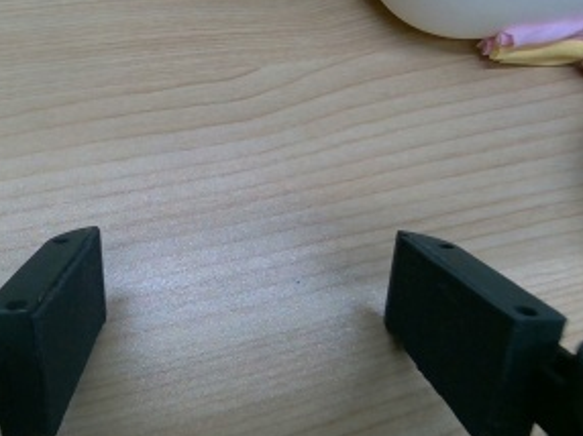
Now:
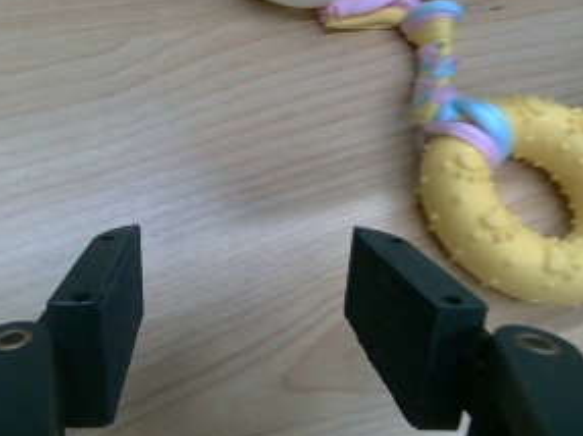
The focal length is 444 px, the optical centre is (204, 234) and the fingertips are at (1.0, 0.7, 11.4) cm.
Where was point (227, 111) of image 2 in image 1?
[379, 144]
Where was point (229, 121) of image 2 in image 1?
[382, 156]
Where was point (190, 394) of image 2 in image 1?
out of view
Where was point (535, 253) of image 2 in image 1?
out of view
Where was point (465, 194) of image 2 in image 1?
out of view
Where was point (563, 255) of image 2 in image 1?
out of view
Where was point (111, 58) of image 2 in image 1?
[244, 82]
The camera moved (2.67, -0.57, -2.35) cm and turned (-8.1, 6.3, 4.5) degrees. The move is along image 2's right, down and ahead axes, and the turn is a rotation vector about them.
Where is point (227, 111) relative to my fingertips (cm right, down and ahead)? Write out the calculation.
Match in image 1: (379, 144)
Lens distortion: small
Corrected for the turn = (379, 144) rotated by (8.1, -6.3, -4.5) degrees = (321, 69)
Shift in x = 321 - 227 = 94 px
Pixels from centre = 321 - 204 = 117 px
Depth = (focal length × move right - pixels from centre × move ahead) / shift = (444 × 2.67 - 117 × (-2.35)) / 94 = (1185.48 - (-274.95)) / 94 = 1460.43 / 94 = 15.5 cm
Right of the camera = (x - centre x) × depth / focal length = (227 - 204) × 15.5 / 444 = 0.8 cm
Down from the camera = (y - centre y) × depth / focal length = (111 - 234) × 15.5 / 444 = -4.3 cm
From the fingertips = (right, down, depth) - fingertips = (0.8, -4.3, 15.5) - (1.0, 0.7, 11.4) = (-0.2, -5.0, 4.1) cm
Would closing now pinch that exact spot? no
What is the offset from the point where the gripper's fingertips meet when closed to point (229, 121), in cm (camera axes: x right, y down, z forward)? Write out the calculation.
Match in image 1: (382, 156)
Lens distortion: small
Corrected for the turn = (382, 156) rotated by (8.1, -6.3, -4.5) degrees = (324, 81)
Shift in x = 324 - 229 = 95 px
Pixels from centre = 324 - 204 = 120 px
Depth = (focal length × move right - pixels from centre × move ahead) / shift = (444 × 2.67 - 120 × (-2.35)) / 95 = (1185.48 - (-282)) / 95 = 1467.48 / 95 = 15.4 cm
Right of the camera = (x - centre x) × depth / focal length = (229 - 204) × 15.4 / 444 = 0.9 cm
Down from the camera = (y - centre y) × depth / focal length = (121 - 234) × 15.4 / 444 = -3.9 cm
From the fingertips = (right, down, depth) - fingertips = (0.9, -3.9, 15.4) - (1.0, 0.7, 11.4) = (-0.1, -4.6, 4.0) cm
Would closing now pinch that exact spot? no
